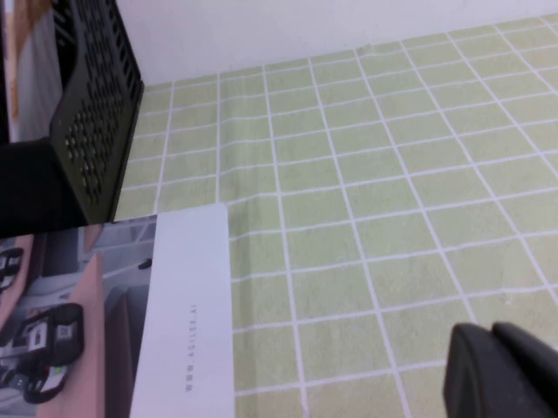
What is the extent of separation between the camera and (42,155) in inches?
11.84

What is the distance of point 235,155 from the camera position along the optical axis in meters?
0.44

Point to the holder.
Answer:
(95, 113)

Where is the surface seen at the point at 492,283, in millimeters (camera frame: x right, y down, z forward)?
(128, 40, 309)

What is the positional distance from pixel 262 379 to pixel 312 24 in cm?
40.3

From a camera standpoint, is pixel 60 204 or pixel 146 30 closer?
pixel 60 204

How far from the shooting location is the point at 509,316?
0.952 ft

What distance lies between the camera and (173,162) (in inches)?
17.38

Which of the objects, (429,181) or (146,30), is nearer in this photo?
(429,181)

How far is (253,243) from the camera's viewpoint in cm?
35.8

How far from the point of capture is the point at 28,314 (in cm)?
29.5

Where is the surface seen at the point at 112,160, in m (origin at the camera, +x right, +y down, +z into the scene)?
(-0.124, -0.043, 0.409)

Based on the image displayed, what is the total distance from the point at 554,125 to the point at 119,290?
0.35 metres

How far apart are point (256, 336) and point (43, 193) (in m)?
0.15

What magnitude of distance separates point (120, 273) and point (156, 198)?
10.3 cm

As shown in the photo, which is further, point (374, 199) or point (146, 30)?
point (146, 30)

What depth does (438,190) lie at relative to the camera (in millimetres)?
377

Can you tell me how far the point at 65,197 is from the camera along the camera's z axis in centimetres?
32.3
